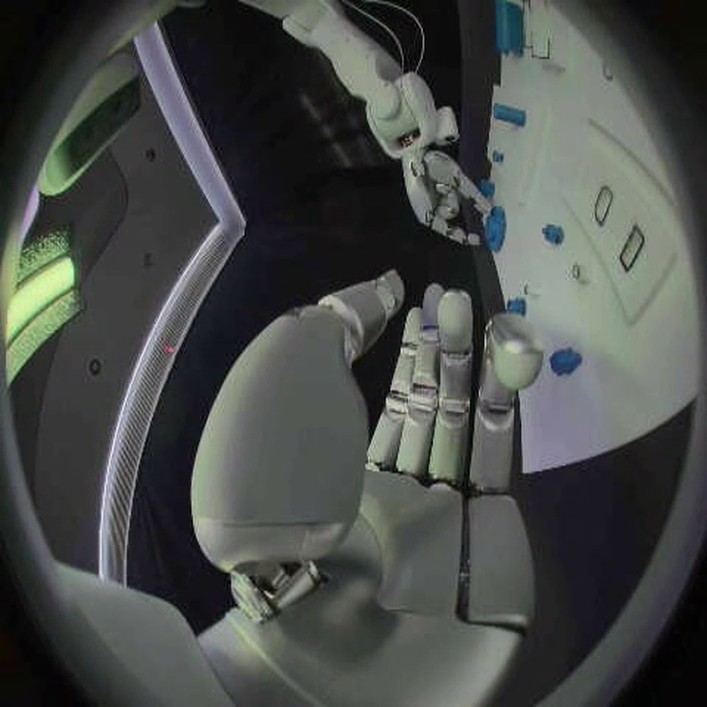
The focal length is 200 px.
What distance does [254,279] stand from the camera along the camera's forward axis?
4.176ft

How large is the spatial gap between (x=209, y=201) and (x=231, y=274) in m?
0.600

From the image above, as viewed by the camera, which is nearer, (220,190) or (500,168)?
(500,168)

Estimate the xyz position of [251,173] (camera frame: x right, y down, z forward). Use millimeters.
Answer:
(-908, -1216, 1279)

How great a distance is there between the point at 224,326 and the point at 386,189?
1336mm

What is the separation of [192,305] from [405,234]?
1647mm

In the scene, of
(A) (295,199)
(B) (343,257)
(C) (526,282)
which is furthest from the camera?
(A) (295,199)

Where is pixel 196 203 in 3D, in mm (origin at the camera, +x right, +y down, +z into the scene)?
(-1326, -976, 1133)

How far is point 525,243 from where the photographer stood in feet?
0.633

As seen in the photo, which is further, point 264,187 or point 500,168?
point 264,187

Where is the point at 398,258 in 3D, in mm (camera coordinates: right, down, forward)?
(196, -376, 939)

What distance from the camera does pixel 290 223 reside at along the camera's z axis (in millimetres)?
1380

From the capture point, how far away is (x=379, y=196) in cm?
116.1

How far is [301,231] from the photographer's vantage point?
1289mm

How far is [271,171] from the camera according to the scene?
126.1 cm

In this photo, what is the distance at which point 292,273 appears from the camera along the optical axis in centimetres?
115.8

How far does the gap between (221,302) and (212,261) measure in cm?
39.9

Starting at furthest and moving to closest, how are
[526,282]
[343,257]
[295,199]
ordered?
[295,199]
[343,257]
[526,282]

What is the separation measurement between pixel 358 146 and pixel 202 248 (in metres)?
1.387

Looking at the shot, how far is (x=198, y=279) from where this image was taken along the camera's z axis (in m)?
1.294

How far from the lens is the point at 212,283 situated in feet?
4.696

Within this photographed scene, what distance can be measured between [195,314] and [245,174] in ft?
3.442
